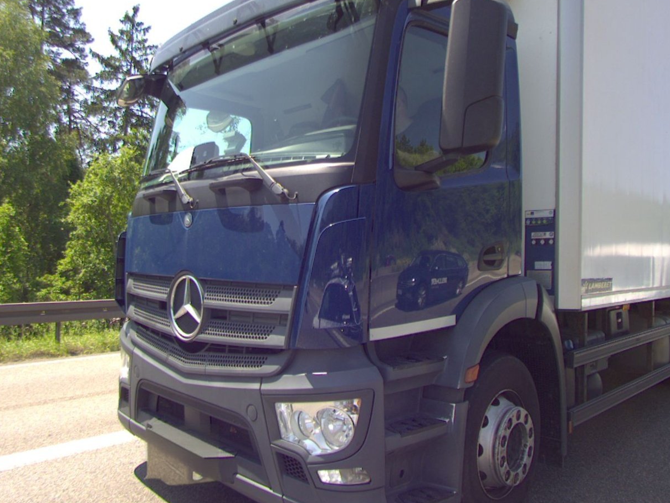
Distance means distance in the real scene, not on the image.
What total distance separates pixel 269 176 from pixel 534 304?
5.46 feet

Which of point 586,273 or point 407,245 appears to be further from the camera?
point 586,273

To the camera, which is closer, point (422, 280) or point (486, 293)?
point (422, 280)

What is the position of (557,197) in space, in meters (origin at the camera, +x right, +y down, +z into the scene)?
(1.45, -0.34, 3.84)

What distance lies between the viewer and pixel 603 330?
4363 millimetres

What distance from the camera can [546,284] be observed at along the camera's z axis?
3.82m

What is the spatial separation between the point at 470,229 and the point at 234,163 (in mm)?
1312

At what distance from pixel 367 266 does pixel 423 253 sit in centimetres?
39

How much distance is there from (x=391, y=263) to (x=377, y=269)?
0.44ft

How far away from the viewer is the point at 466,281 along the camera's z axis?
294cm

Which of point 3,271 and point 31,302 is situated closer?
point 31,302

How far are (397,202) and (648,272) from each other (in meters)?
3.07

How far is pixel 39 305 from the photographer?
309 inches

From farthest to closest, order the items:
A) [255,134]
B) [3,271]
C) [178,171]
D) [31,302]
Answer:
[3,271] > [31,302] > [178,171] > [255,134]

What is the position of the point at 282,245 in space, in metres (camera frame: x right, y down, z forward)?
(-0.26, -0.03, 2.66)

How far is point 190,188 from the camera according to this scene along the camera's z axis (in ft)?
10.5

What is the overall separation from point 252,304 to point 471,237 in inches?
47.6

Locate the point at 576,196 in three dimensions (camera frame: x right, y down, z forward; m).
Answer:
(1.53, -0.34, 3.74)

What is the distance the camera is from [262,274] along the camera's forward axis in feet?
8.91

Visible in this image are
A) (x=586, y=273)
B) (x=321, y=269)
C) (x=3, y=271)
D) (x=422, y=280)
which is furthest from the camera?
(x=3, y=271)

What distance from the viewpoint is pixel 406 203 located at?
2.61 m

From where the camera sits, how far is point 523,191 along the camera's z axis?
3.43 meters

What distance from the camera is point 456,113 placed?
251 cm
